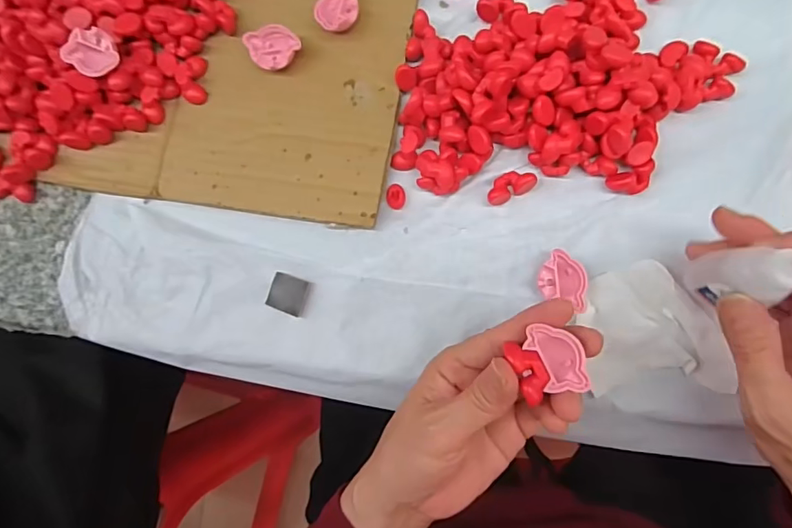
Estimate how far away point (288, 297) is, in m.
0.322
